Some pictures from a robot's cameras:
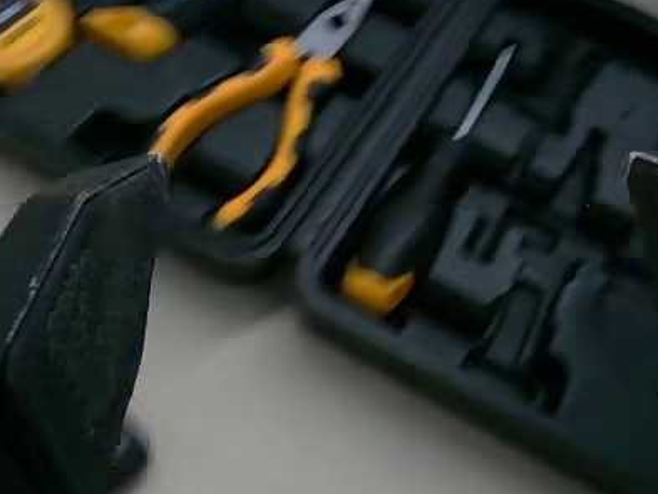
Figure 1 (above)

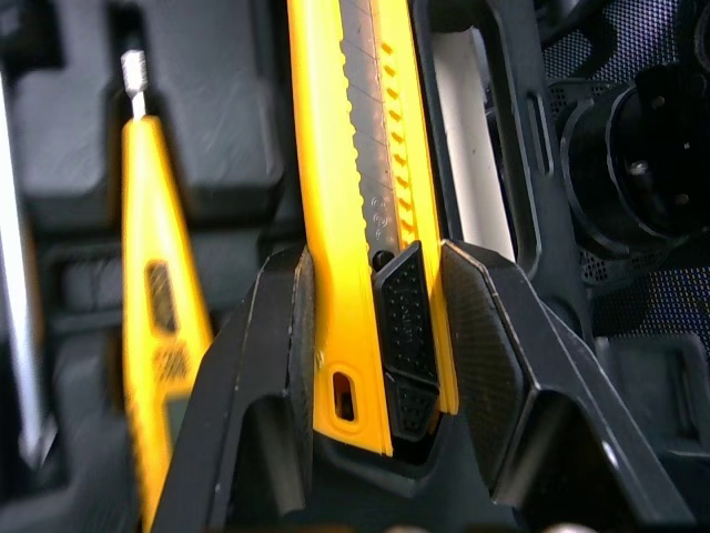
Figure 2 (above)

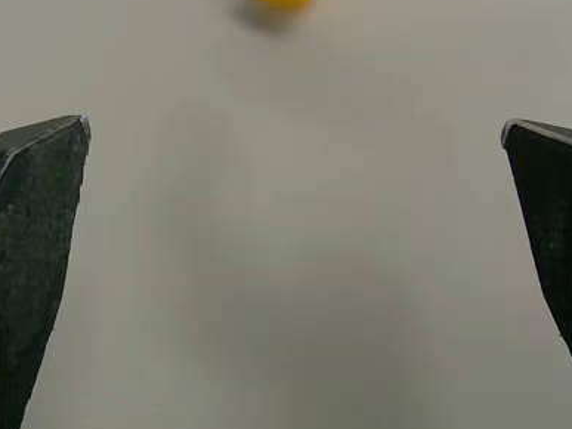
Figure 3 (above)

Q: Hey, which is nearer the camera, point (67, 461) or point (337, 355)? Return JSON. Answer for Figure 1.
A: {"estimate": "point (67, 461)"}
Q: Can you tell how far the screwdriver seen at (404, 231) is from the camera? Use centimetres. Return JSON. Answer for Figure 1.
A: {"estimate_cm": 24.3}
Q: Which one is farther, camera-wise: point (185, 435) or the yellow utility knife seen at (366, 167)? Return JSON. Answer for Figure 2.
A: {"estimate": "yellow utility knife seen at (366, 167)"}
